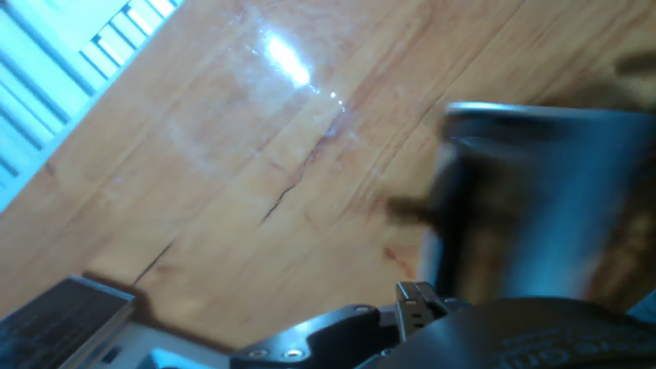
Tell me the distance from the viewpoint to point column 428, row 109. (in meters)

0.508 meters

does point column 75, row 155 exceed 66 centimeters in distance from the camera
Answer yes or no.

no

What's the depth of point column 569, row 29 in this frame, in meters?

0.487 meters

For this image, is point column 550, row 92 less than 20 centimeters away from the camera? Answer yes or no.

no

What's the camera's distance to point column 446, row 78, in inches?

19.7 inches

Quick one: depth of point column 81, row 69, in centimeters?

51.0 centimeters

